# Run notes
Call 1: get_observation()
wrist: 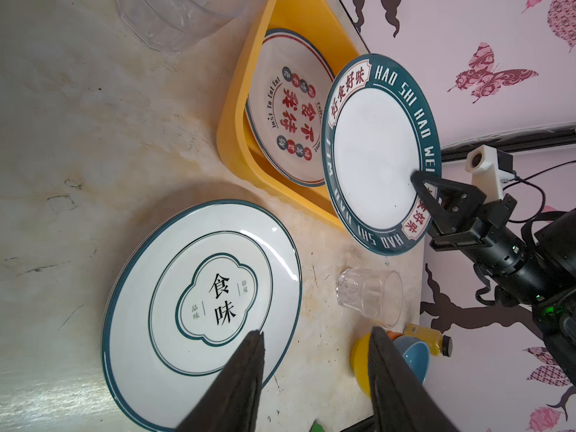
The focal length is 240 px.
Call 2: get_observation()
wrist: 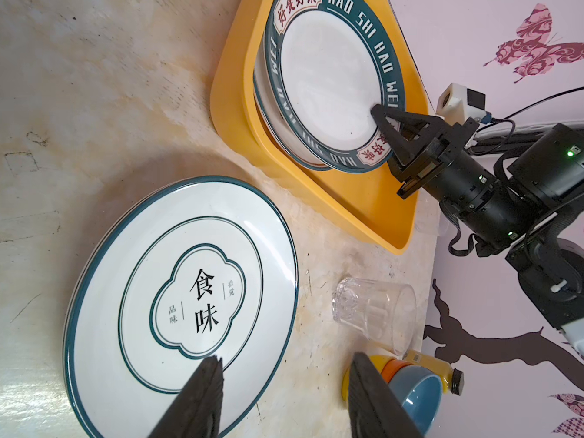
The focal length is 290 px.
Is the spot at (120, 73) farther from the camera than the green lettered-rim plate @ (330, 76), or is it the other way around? the green lettered-rim plate @ (330, 76)
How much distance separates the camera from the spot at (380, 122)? ~34.9 centimeters
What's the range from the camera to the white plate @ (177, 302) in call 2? ~22.7 centimeters
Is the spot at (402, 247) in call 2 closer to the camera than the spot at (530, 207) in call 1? yes
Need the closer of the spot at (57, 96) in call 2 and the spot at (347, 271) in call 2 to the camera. the spot at (57, 96) in call 2
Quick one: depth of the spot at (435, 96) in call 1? ~64.9 centimeters
